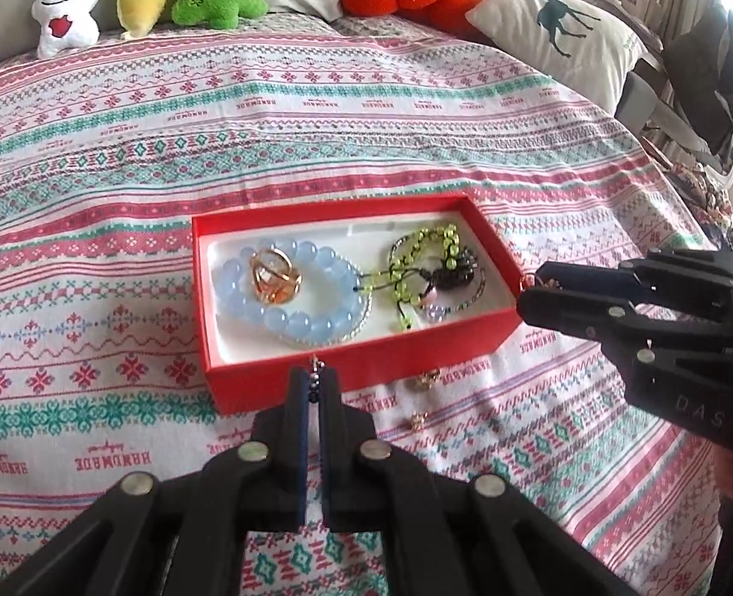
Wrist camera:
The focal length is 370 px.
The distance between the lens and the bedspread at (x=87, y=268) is 18.7 cm.
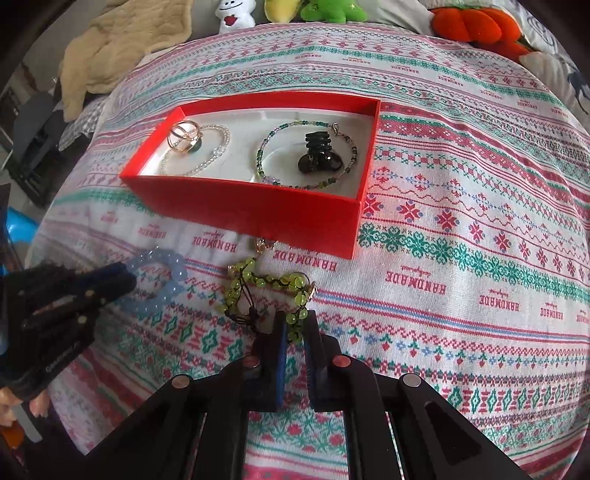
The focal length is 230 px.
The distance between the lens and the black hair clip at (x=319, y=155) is 11.3 cm.
